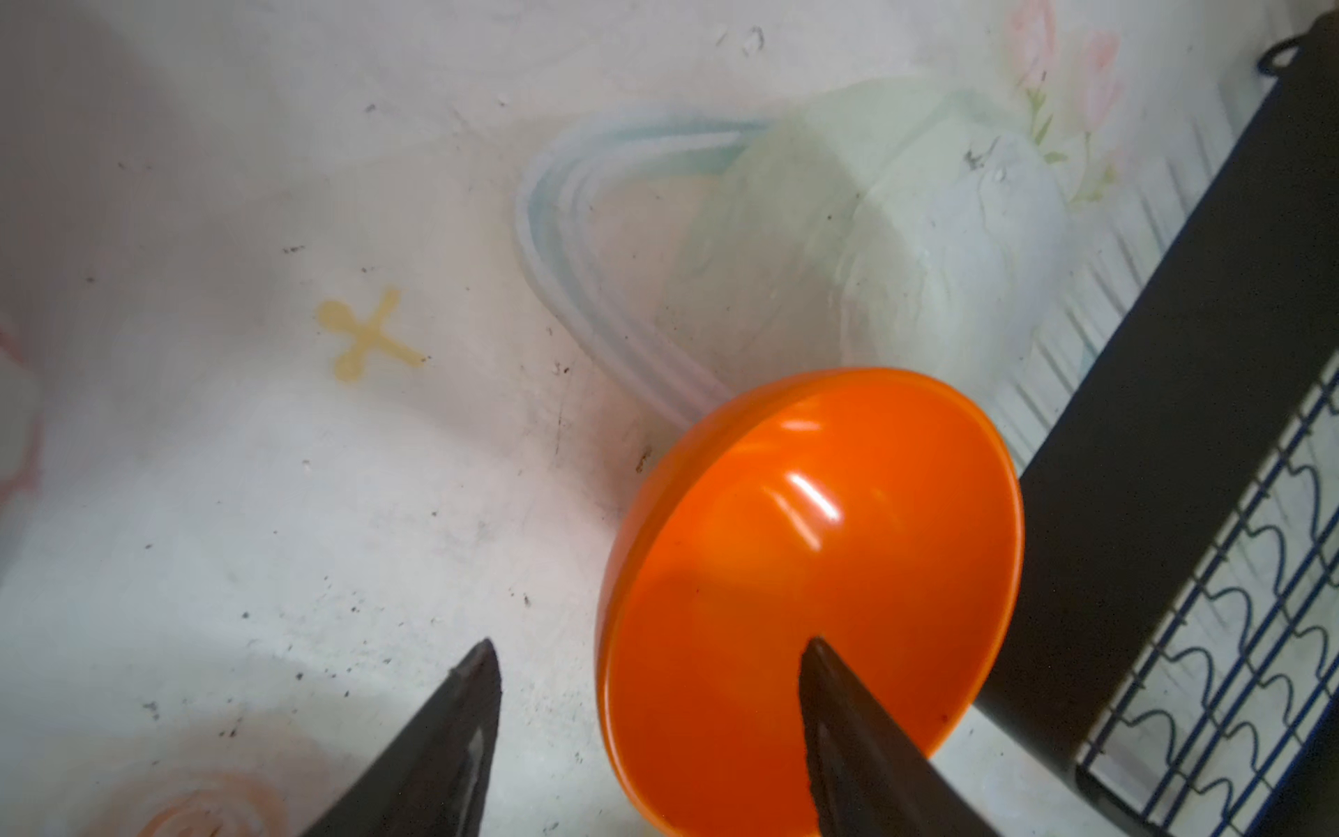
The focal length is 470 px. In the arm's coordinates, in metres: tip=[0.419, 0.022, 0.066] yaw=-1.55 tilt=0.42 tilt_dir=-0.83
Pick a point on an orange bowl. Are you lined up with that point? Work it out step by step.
Orange bowl: pixel (825, 515)
Going straight down, the gripper lands at: (592, 546)
Gap right in the picture ≈ 0.070 m
Gap up in the picture ≈ 0.008 m
Picture right, in the arm's axes = (cos(yaw), sin(yaw)) = (cos(-1.55), sin(-1.55)) = (0.021, -1.000)
Picture up, in the arm's axes = (-sin(yaw), cos(yaw)) = (1.000, 0.021)
Move = gap right × picture right + gap up × picture up = 0.070 × (0.021, -1.000) + 0.008 × (1.000, 0.021) = (0.009, -0.070) m
Target = tip + move = (0.419, 0.022) + (0.009, -0.070) = (0.428, -0.048) m
Distance to move = √(0.009² + (-0.070)²) = 0.071 m
Lined up (within 0.02 m)? 0.071 ≥ 0.02, so no
